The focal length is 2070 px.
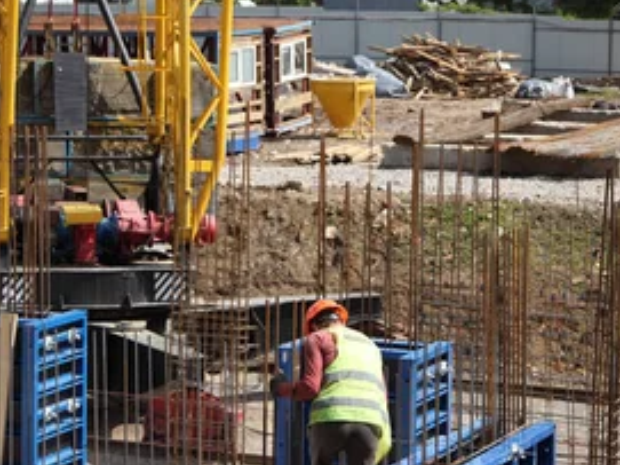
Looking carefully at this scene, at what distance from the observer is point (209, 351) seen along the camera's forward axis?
56.8ft

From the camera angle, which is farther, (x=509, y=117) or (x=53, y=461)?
(x=509, y=117)

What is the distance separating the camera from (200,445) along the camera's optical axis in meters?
11.0

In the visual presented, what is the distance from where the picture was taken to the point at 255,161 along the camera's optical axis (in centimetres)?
2793

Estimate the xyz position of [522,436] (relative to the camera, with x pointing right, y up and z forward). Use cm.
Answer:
(121, -116, 1178)

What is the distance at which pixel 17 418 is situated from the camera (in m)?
11.4

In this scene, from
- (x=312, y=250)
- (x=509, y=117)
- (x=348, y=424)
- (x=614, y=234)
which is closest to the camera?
(x=348, y=424)

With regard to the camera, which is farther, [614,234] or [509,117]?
[509,117]

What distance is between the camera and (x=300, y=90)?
31248 mm

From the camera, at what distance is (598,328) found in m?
13.3

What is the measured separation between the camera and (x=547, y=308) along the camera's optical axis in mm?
19215

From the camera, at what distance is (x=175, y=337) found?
57.1 feet

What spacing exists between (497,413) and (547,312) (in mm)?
7942

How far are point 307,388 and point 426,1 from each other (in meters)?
33.7

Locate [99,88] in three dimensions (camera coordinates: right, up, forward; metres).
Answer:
(-1.78, 1.22, 17.42)

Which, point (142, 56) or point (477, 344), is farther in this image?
point (142, 56)

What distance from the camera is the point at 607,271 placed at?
12.9 metres

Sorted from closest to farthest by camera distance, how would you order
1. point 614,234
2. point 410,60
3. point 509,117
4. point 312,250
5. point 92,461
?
1. point 614,234
2. point 92,461
3. point 312,250
4. point 509,117
5. point 410,60

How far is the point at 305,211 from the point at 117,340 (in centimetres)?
760

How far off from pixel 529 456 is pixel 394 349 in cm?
108

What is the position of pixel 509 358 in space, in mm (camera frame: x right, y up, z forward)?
(1170, -739, 12183)

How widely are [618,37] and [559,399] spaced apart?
2039 centimetres

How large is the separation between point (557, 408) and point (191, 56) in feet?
14.9
